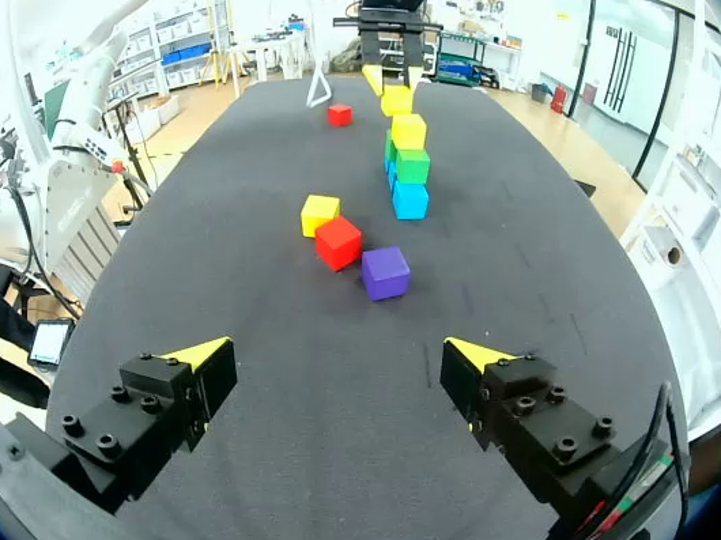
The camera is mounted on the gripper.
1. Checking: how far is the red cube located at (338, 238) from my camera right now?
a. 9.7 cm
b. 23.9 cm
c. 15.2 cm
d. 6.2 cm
b. 23.9 cm
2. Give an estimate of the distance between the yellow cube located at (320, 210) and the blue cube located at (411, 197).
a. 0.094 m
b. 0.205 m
a. 0.094 m
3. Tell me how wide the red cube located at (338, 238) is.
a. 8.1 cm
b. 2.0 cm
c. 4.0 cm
c. 4.0 cm
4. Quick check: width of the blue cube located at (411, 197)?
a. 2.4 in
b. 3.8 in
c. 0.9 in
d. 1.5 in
d. 1.5 in
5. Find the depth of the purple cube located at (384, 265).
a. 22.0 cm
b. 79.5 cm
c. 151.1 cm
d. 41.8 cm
a. 22.0 cm
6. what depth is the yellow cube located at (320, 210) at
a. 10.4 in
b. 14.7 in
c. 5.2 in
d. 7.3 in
a. 10.4 in
